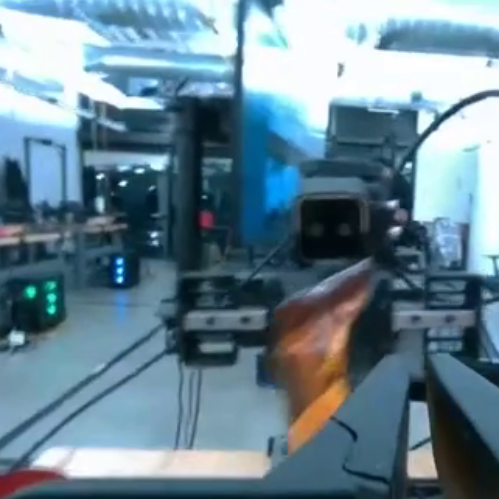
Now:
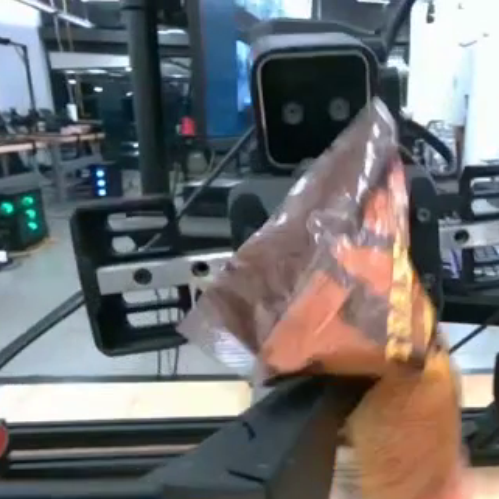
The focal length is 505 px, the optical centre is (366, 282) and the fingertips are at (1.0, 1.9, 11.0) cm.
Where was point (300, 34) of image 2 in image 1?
[325, 178]
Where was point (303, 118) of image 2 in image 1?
[323, 233]
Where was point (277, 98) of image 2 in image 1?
[308, 220]
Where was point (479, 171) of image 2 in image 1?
[435, 277]
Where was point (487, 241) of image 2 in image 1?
[434, 324]
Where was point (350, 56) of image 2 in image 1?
[354, 199]
